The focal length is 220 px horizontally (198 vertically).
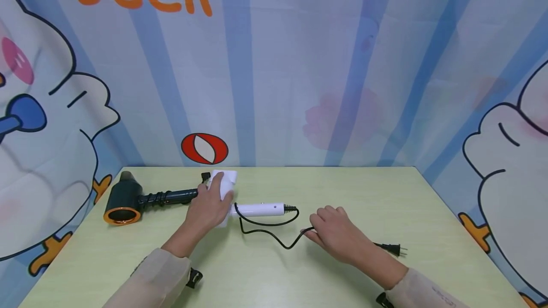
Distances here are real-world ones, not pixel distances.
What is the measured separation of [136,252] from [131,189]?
0.18 metres

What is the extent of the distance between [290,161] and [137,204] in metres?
0.46

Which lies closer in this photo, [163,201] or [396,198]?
[163,201]

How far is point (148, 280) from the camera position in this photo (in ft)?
1.13

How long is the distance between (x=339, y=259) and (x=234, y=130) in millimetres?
443

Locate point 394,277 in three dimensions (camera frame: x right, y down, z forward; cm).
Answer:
(19.9, 22.8, 36.9)

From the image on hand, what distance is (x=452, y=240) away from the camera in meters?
0.56

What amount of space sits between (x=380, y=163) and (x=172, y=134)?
2.250ft

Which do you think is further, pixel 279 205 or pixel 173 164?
pixel 173 164

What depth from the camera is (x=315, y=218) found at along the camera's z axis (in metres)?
0.47

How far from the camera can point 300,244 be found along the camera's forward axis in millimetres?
531

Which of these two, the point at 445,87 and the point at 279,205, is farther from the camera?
the point at 445,87

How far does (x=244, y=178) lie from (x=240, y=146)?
112 millimetres

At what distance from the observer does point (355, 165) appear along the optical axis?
77.8cm

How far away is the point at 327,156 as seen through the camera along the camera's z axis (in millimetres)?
739

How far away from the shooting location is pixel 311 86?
561mm

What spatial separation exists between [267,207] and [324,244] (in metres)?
0.15

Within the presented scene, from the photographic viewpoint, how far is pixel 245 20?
0.45 meters

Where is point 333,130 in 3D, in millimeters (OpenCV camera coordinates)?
(175, -76, 658)

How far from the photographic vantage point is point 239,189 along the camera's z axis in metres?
0.66

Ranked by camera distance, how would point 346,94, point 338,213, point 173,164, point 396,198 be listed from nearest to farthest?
point 338,213 < point 346,94 < point 396,198 < point 173,164

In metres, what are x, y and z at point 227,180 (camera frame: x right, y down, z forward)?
(-0.118, 0.072, 0.557)

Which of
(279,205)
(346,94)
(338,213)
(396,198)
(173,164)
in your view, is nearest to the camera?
(338,213)
